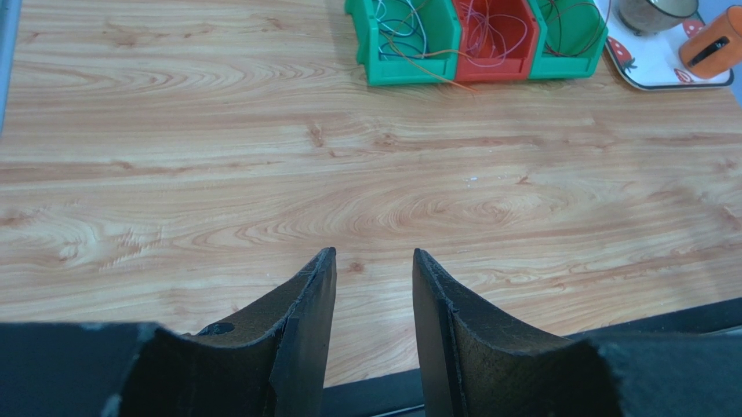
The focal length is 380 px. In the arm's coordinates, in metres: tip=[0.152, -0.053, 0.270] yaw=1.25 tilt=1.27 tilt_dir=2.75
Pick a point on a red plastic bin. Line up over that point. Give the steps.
Red plastic bin: pixel (472, 70)
Going straight down, the gripper lands at: (321, 324)
Error right in the picture ≈ 0.180 m
Error up in the picture ≈ 0.333 m
Picture right, in the arm's axes = (cos(yaw), sin(yaw)) = (cos(1.25), sin(1.25)) = (0.315, 0.949)
Picture up, in the arm's axes = (-sin(yaw), cos(yaw)) = (-0.949, 0.315)
Move = error right × picture right + error up × picture up = 0.180 × (0.315, 0.949) + 0.333 × (-0.949, 0.315) = (-0.259, 0.276) m
New position = tip + move = (0.152, -0.053) + (-0.259, 0.276) = (-0.107, 0.223) m
Distance to move = √((-0.259)² + 0.276²) = 0.378 m
Lined up before the move (within 0.02 m)? 0.378 ≥ 0.02, so no
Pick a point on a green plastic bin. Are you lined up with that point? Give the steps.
Green plastic bin: pixel (390, 70)
Going straight down, the gripper lands at: (321, 324)
Error right in the picture ≈ 0.065 m
Error up in the picture ≈ 0.308 m
Picture right, in the arm's axes = (cos(yaw), sin(yaw)) = (cos(1.25), sin(1.25)) = (0.315, 0.949)
Picture up, in the arm's axes = (-sin(yaw), cos(yaw)) = (-0.949, 0.315)
Move = error right × picture right + error up × picture up = 0.065 × (0.315, 0.949) + 0.308 × (-0.949, 0.315) = (-0.272, 0.159) m
New position = tip + move = (0.152, -0.053) + (-0.272, 0.159) = (-0.120, 0.106) m
Distance to move = √((-0.272)² + 0.159²) = 0.315 m
Lined up (within 0.02 m)? 0.315 ≥ 0.02, so no
